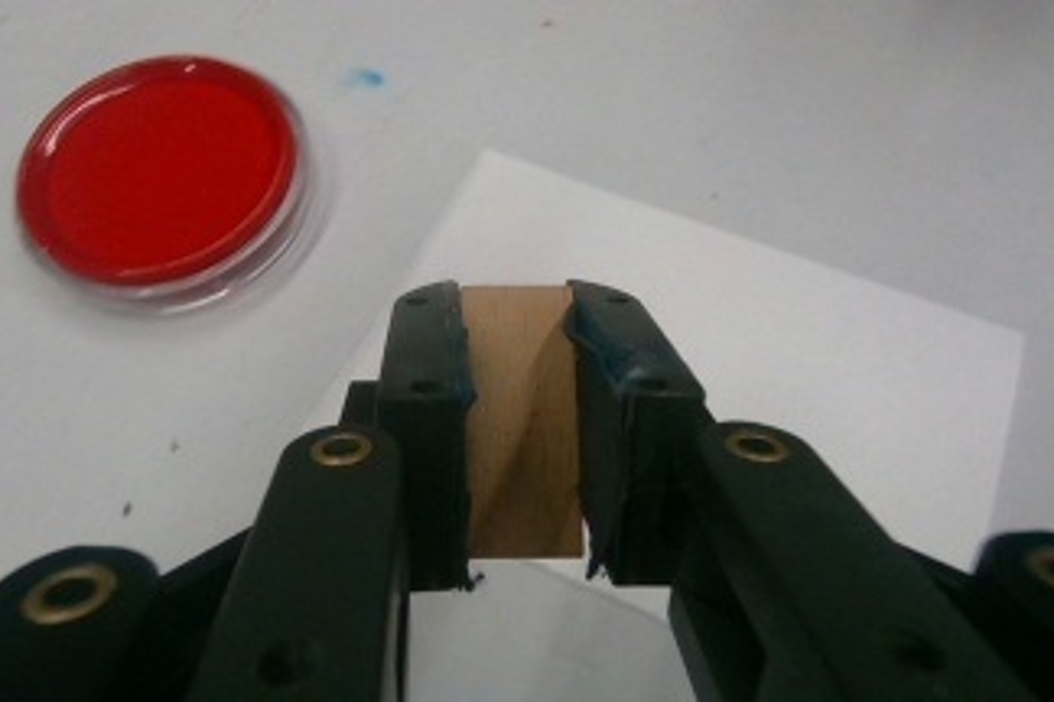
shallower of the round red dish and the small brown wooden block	The small brown wooden block.
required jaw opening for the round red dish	7.7 centimeters.
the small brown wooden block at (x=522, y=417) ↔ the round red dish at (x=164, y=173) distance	14.2 centimeters.
